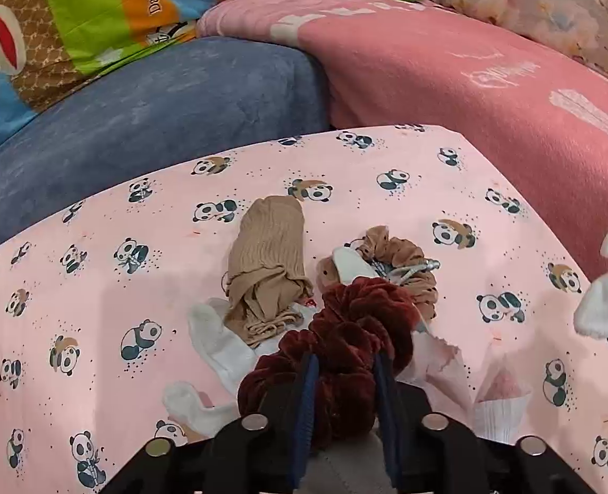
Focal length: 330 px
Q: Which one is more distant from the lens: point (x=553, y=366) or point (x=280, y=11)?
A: Point (x=280, y=11).
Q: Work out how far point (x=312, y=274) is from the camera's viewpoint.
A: ~204 millimetres.
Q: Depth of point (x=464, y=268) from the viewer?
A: ~203 millimetres.
